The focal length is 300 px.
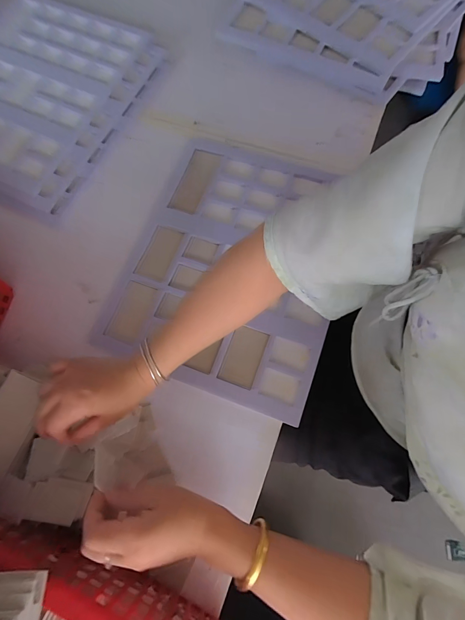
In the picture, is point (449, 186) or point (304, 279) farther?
point (304, 279)

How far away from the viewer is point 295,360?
458mm

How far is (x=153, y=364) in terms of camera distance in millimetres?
341

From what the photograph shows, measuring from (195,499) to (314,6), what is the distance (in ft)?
2.769

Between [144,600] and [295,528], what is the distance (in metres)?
0.929

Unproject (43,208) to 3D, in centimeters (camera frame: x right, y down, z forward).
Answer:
(-34.0, -18.3, 54.5)

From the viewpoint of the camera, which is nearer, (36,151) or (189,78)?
(36,151)

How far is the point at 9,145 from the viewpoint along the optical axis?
57.4 centimetres

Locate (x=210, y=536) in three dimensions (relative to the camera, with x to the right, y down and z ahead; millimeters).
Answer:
(-21, 220, 295)

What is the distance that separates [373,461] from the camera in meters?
0.457

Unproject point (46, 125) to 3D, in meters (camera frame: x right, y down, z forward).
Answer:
(-0.354, -0.351, 0.577)

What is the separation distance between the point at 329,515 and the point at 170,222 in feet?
3.785

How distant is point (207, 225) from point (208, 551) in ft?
1.469

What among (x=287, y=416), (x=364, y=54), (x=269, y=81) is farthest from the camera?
(x=269, y=81)

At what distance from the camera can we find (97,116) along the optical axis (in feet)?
1.935

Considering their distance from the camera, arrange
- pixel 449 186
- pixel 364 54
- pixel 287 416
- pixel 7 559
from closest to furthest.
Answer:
pixel 449 186, pixel 7 559, pixel 287 416, pixel 364 54

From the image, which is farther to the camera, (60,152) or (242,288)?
(60,152)

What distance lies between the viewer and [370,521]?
107.2cm

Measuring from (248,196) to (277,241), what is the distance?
30.6 cm

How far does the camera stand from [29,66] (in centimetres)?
61.3

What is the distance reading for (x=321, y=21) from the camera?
0.553 m

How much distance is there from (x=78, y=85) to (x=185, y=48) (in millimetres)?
234

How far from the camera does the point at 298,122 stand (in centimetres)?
64.5
